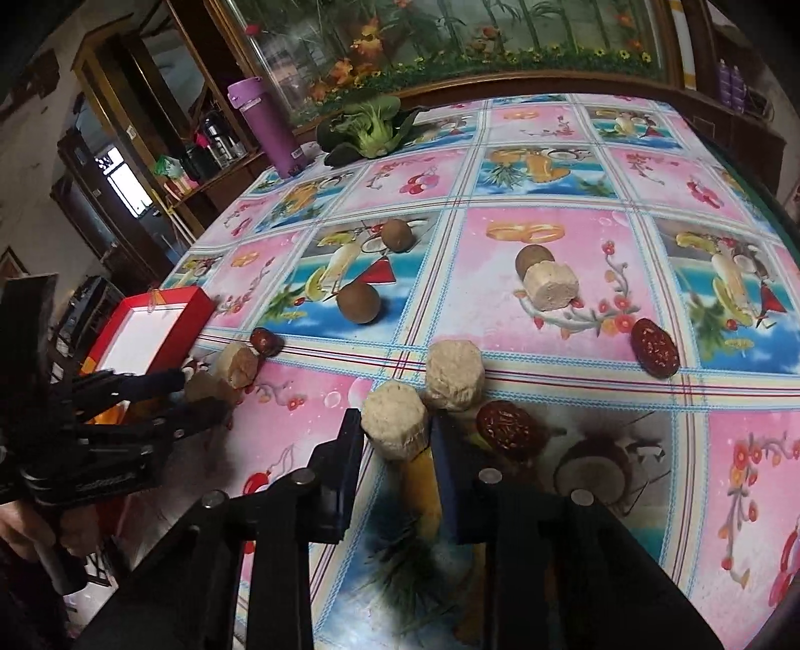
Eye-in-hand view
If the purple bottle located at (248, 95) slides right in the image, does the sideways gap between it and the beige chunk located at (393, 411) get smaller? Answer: yes
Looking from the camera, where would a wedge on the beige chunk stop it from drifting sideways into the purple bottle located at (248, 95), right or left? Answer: left
